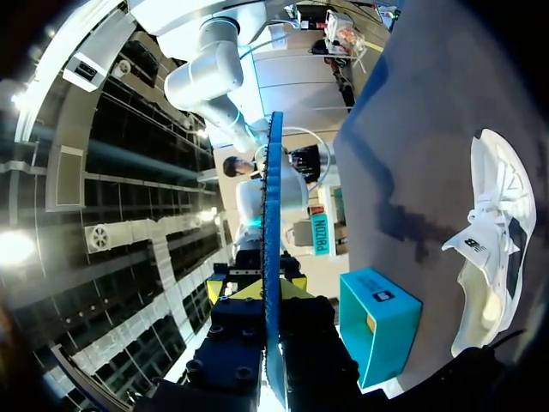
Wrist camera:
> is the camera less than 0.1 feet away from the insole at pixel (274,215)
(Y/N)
N.
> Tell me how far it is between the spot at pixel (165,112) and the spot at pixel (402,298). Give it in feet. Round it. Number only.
22
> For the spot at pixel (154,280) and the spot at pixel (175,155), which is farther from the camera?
spot at pixel (175,155)
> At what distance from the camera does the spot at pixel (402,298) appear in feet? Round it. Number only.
1
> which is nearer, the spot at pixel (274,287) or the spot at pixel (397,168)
spot at pixel (274,287)
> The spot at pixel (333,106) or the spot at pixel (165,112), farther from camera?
spot at pixel (165,112)
